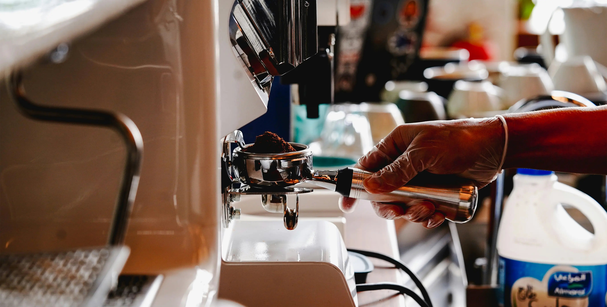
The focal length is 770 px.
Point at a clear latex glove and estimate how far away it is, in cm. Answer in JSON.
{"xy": [434, 157], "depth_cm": 70.6}
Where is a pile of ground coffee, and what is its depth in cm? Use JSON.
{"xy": [269, 144], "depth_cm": 63.1}
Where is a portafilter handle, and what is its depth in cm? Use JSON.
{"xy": [408, 194], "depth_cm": 66.7}
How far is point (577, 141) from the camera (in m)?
0.776
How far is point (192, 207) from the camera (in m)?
0.543
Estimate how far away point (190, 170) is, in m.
0.539
